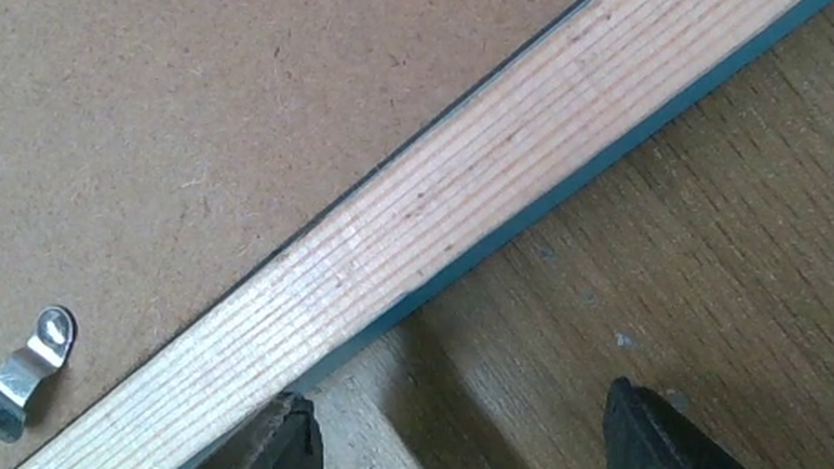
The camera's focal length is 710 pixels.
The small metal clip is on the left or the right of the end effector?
left
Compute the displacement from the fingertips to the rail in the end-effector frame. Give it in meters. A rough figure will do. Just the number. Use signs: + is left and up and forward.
[0.00, 0.03, 0.02]
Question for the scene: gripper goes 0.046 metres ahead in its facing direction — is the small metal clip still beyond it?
No
